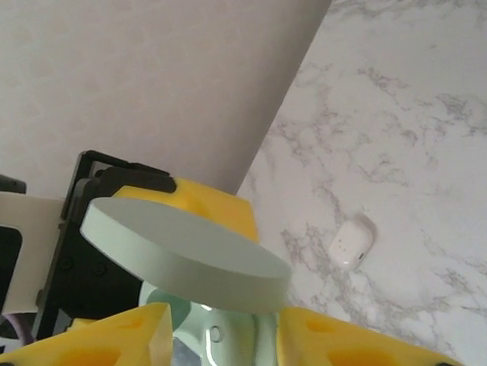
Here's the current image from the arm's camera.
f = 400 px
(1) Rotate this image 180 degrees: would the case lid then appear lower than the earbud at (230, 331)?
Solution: yes
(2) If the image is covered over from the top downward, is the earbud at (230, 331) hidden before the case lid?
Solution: no
